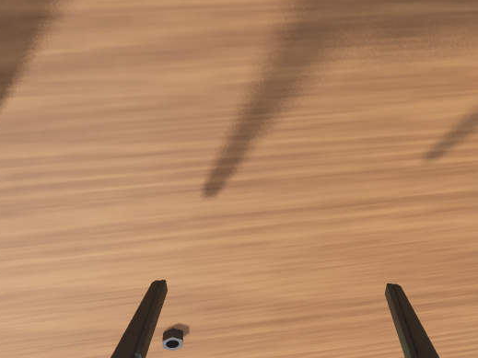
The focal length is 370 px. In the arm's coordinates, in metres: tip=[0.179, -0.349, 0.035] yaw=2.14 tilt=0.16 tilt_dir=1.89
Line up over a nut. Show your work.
Nut: pixel (172, 339)
Going straight down, the gripper lands at: (263, 222)
Error right in the picture ≈ -0.046 m
Error up in the picture ≈ -0.064 m
Picture right, in the arm's axes = (cos(yaw), sin(yaw)) = (cos(2.14), sin(2.14)) = (-0.539, 0.842)
Picture up, in the arm's axes = (-sin(yaw), cos(yaw)) = (-0.842, -0.539)
Move = error right × picture right + error up × picture up = -0.046 × (-0.539, 0.842) + (-0.064) × (-0.842, -0.539) = (0.079, -0.004) m
Target = tip + move = (0.179, -0.349) + (0.079, -0.004) = (0.258, -0.353) m
Distance to move = √(0.079² + (-0.004)²) = 0.079 m
Lined up to begin with (within 0.02 m)? 0.079 ≥ 0.02, so no
